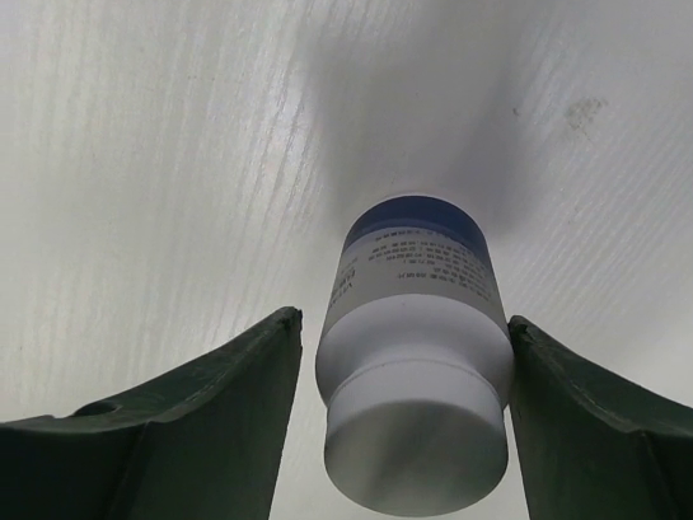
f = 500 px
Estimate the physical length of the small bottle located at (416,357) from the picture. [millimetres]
90 millimetres.

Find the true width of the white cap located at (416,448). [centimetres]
Best guess: 3.7 centimetres.

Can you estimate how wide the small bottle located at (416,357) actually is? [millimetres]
Somewhere near 47 millimetres.

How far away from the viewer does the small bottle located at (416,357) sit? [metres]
I'd say 0.105 metres.

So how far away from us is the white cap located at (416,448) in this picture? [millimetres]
Around 102 millimetres.

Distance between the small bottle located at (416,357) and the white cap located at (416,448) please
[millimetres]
Best guess: 18 millimetres.

